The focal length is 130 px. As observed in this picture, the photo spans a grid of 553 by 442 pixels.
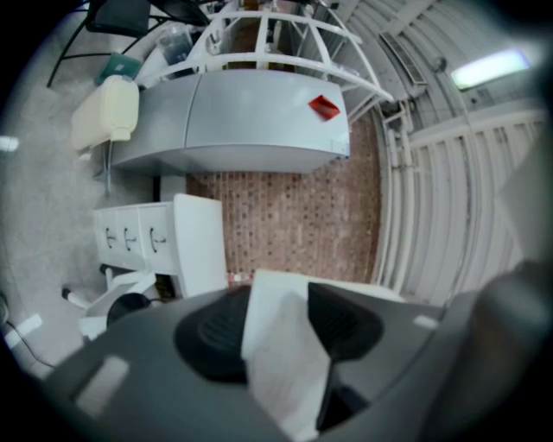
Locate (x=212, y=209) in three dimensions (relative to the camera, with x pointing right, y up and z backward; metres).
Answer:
(-0.411, 0.068, -0.774)

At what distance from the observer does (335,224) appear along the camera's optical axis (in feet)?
4.17

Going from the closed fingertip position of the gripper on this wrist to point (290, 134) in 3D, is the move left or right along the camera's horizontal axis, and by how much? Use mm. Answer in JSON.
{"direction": "right", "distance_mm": 51}

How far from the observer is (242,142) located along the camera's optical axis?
0.52 meters

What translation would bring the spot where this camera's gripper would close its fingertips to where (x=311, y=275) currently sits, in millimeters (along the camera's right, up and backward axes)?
(348, -541, -1188)

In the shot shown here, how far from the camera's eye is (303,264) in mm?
1269

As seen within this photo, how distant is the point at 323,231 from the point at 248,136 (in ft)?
3.50

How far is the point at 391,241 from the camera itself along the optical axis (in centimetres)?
116.5

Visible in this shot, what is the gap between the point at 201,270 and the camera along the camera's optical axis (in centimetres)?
57.5

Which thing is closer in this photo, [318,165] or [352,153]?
[318,165]

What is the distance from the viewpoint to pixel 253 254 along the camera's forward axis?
118.3cm

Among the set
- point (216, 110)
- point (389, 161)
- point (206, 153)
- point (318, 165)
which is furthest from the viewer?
point (389, 161)

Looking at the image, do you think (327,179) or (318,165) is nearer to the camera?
(318,165)

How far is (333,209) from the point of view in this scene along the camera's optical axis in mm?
1249

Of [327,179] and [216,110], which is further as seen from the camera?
[327,179]

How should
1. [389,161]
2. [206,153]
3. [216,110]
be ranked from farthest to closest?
1. [389,161]
2. [206,153]
3. [216,110]

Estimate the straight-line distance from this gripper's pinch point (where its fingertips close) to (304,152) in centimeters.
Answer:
66.4

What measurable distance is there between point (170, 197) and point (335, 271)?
1.84m

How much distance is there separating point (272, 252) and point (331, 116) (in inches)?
44.30

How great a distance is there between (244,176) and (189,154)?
0.56 m

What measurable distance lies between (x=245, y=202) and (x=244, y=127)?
684 millimetres

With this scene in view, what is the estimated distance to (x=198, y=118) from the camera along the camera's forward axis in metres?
0.46

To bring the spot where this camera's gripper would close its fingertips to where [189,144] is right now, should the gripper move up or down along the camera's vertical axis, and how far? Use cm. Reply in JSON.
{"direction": "up", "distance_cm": 39.8}

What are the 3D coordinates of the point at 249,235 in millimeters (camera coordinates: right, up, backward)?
(-259, -139, -1158)

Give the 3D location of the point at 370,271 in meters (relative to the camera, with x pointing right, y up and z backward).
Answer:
(1.208, -0.677, -1.433)

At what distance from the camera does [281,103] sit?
1.655ft

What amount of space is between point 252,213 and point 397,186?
1.50 metres
